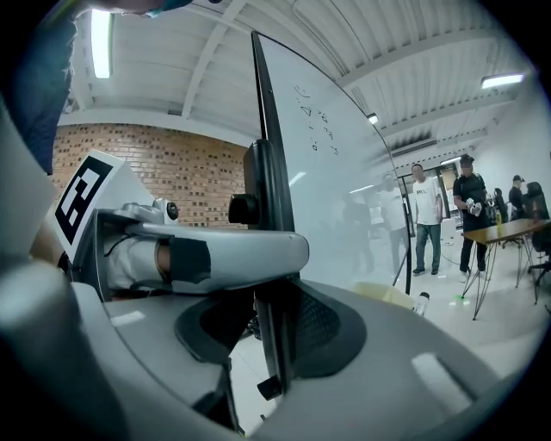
**If you measured straight from the point at (196, 127) to the point at (185, 173) with a ruler, what would you get, in cm?**
64.9

**So how far away from us is the point at (172, 139) in this picture, in cm?**
105.6

**Please determine how far apart the point at (166, 156) and the point at (214, 196) are. [cm]**
67.4

**If you measured straight from the point at (189, 160) to the point at (183, 131) with a ruler, what would you get, in cm?**
40.8

